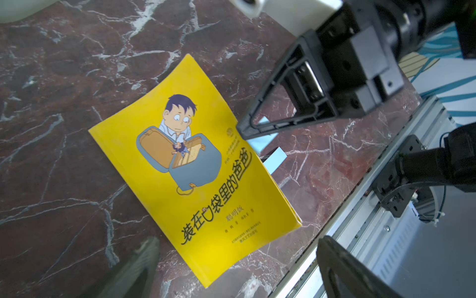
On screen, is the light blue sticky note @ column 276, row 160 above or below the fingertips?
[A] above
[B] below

A

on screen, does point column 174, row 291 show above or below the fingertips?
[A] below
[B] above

A

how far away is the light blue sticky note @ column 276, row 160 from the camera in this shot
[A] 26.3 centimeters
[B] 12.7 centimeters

A

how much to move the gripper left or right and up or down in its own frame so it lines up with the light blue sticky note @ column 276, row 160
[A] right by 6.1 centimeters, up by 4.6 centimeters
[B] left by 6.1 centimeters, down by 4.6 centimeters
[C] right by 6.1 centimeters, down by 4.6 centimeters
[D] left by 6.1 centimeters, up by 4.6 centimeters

C

